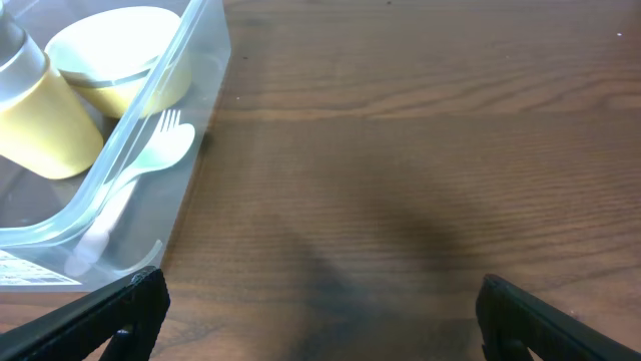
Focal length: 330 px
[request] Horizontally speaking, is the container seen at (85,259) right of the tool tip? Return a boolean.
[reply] False
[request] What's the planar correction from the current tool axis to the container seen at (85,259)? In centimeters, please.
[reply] 12.7cm to the left; 4.2cm down
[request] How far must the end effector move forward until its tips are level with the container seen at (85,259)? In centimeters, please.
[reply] 6.9cm
